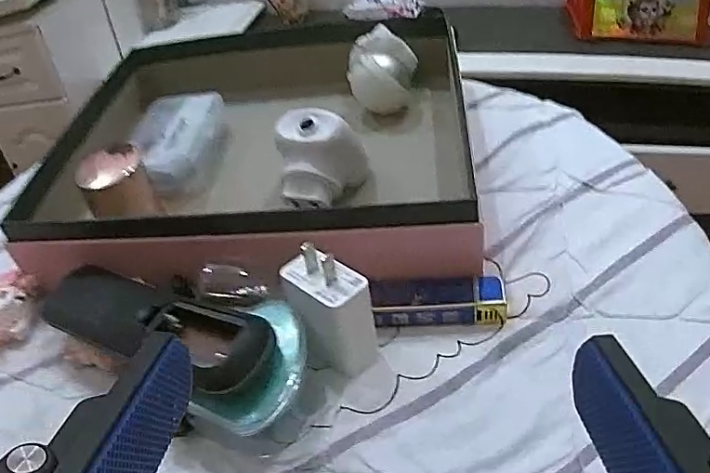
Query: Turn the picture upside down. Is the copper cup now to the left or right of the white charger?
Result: right
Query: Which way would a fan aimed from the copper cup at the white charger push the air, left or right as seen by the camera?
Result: right
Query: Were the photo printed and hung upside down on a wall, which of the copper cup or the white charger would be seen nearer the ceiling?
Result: the white charger
